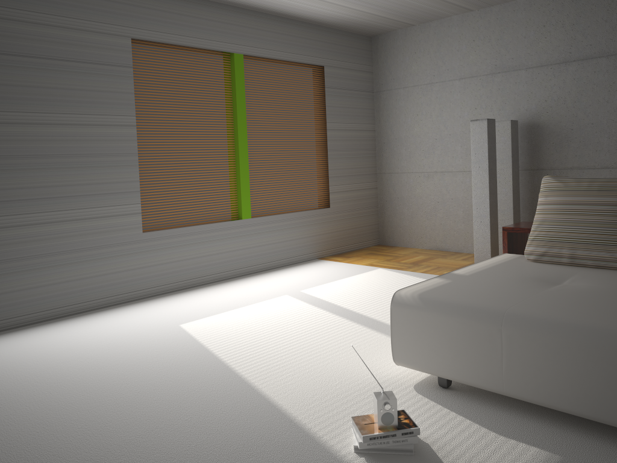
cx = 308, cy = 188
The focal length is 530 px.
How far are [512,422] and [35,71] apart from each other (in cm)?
448

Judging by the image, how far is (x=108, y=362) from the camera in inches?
142

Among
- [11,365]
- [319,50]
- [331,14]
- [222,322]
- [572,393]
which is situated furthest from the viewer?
[319,50]

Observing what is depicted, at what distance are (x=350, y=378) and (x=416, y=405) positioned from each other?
498mm

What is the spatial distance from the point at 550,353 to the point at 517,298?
43 cm

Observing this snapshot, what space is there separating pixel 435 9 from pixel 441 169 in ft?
6.87

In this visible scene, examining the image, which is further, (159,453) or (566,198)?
(566,198)

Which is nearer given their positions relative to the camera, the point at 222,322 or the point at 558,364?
the point at 558,364

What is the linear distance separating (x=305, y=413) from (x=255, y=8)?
4885mm

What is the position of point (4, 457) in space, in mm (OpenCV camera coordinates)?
(-1401, 1236, 2454)

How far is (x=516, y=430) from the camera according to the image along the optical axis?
98.2 inches

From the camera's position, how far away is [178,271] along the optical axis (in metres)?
5.63

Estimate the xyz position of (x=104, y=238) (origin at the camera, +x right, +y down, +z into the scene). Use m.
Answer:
(-1.94, 0.47, 5.07)

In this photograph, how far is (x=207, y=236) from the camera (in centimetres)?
590

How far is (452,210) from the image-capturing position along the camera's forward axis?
23.7 ft

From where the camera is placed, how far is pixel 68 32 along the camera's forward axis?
4821 millimetres

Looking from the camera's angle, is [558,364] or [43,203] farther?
[43,203]

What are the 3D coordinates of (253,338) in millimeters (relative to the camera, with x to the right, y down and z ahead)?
(-413, 1119, 3985)

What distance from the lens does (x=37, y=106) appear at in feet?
15.2

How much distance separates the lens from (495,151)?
5.94m

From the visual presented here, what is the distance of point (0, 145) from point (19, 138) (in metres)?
0.16

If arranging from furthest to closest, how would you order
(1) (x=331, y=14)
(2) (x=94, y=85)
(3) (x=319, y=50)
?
1. (3) (x=319, y=50)
2. (1) (x=331, y=14)
3. (2) (x=94, y=85)

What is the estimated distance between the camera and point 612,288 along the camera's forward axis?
9.75 ft
